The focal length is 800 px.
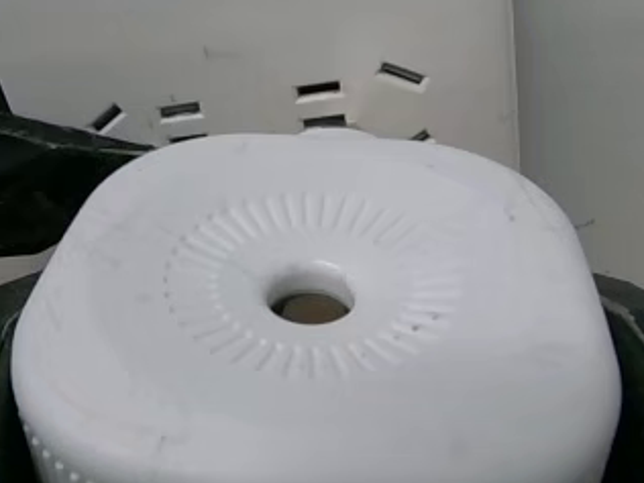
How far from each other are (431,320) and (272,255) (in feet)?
0.06

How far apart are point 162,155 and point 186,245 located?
0.059ft

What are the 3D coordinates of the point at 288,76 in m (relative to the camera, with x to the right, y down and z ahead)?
(-0.006, -0.029, 0.142)

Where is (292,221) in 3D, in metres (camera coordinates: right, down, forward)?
(-0.004, -0.002, 0.090)

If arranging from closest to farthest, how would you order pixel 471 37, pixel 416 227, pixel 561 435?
1. pixel 561 435
2. pixel 416 227
3. pixel 471 37

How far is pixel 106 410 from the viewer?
0.07 meters

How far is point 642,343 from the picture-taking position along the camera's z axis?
80 millimetres

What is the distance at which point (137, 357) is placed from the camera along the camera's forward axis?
69mm

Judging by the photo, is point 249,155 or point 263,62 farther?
point 263,62

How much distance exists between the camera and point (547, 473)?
6.5 centimetres

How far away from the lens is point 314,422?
0.213 ft

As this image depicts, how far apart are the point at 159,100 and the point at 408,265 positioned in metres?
0.08

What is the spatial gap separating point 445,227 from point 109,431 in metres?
0.04

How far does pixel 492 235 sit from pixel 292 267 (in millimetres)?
22

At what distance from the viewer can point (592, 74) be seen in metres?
0.16

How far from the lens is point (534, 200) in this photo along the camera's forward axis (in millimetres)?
93

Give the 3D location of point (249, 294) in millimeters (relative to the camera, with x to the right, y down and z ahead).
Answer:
(-7, 5, 79)

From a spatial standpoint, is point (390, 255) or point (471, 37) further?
point (471, 37)

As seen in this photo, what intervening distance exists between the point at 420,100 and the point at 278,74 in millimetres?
26

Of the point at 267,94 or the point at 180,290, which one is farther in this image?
the point at 267,94

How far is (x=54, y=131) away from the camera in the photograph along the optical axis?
131 millimetres

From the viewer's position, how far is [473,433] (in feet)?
0.22

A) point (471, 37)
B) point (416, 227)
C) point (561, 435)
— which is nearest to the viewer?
point (561, 435)
